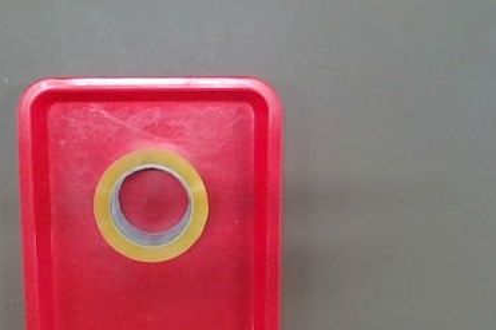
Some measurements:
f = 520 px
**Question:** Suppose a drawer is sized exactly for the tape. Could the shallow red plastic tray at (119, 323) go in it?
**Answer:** no

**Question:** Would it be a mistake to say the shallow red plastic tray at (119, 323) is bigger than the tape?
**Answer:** no

